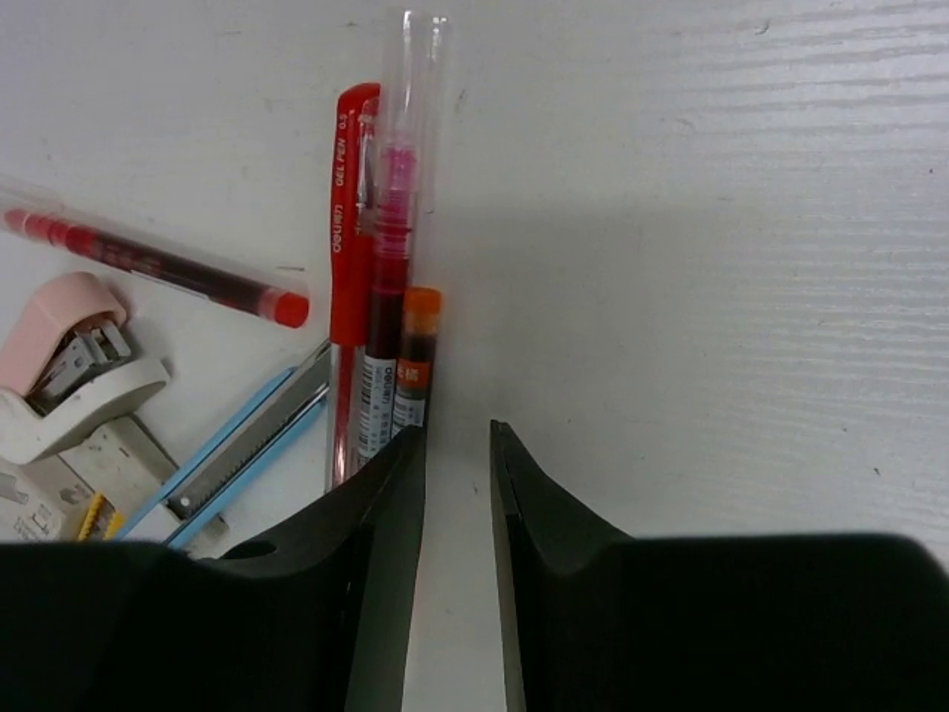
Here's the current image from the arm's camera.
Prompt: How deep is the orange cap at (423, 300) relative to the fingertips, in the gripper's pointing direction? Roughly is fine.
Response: 1 in

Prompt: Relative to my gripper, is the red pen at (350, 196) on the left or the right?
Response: Left

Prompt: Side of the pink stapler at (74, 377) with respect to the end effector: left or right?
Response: Left

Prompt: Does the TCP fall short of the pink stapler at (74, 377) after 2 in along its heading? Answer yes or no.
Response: No

